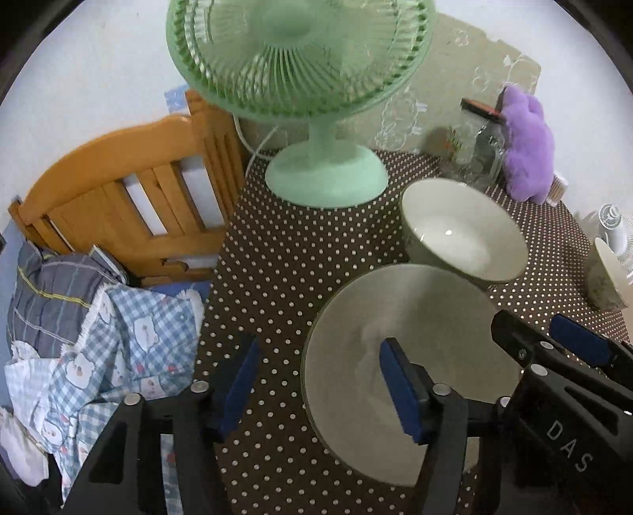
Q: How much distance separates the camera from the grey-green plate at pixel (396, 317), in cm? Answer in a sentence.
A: It's about 14.5 cm away.
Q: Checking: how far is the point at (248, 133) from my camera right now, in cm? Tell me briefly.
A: 33.9 cm.
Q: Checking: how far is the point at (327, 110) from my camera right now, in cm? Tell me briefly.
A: About 17.2 cm from the camera.
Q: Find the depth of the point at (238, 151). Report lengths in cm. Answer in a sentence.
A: That's 33.9 cm.
